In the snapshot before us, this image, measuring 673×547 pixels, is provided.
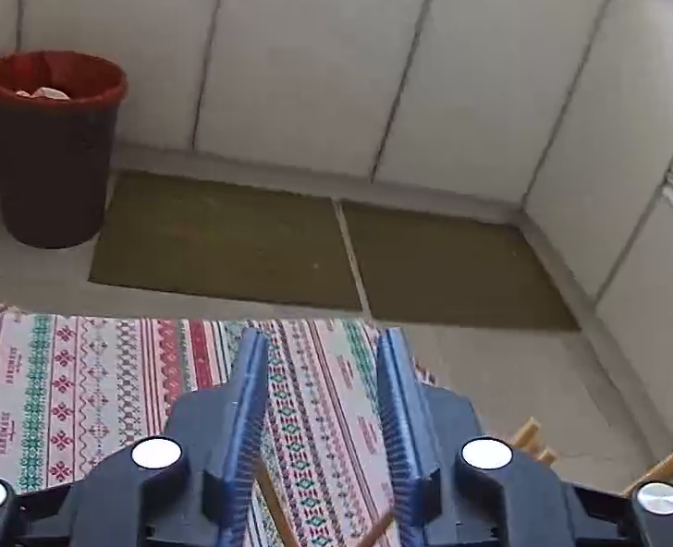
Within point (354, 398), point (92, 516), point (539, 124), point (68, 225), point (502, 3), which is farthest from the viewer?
point (539, 124)

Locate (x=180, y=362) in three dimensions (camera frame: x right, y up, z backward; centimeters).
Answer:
(-14.0, -8.3, -50.1)

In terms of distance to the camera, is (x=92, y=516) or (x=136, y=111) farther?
(x=136, y=111)

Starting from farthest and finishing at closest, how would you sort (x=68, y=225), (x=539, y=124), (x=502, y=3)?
(x=539, y=124), (x=502, y=3), (x=68, y=225)

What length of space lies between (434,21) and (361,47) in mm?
159

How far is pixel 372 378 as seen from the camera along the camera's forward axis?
0.559 meters

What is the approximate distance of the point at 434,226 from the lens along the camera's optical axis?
4.444 feet

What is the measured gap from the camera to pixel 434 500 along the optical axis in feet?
0.259

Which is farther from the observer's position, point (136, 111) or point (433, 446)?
point (136, 111)

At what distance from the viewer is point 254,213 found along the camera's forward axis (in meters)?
1.212

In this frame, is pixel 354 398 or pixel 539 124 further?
pixel 539 124

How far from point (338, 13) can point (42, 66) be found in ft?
1.914

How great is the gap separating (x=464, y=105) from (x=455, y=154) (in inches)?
4.90

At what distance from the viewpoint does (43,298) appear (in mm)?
862

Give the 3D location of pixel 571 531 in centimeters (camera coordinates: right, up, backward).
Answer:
(3.2, -3.6, -6.7)

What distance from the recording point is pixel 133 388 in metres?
0.468

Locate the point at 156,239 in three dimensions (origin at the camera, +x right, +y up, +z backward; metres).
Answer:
(-0.345, 0.061, -1.059)

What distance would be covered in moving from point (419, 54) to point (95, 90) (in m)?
0.648

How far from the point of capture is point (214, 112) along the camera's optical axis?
1.124 m

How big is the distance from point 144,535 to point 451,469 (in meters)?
0.047

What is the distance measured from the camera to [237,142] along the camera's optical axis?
3.880 ft

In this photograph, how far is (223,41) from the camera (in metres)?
1.026

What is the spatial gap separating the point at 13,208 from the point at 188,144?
40.7 centimetres
